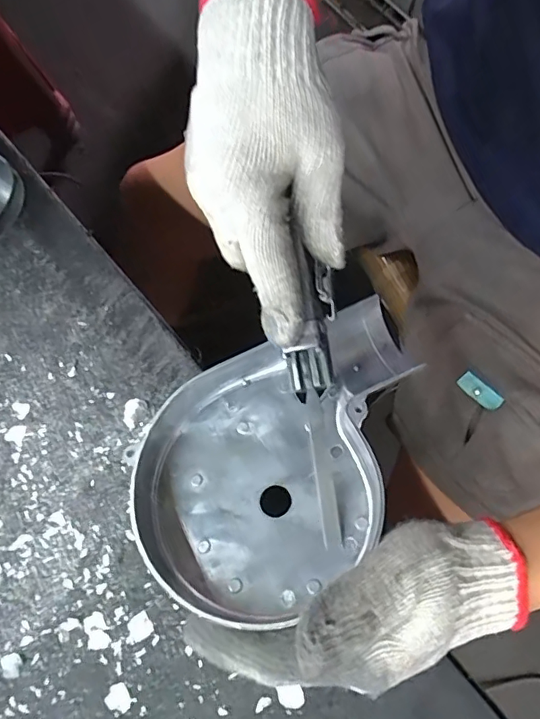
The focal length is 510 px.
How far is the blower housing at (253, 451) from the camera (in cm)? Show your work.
Edges: (268, 342), (268, 630)
Real size ≈ 17.5 cm
Size in the image = 630 − 342 = 288 px
Distance from the camera = focal length × real size ÷ size in the image = 510 × 17.5 ÷ 288 = 31.0 cm
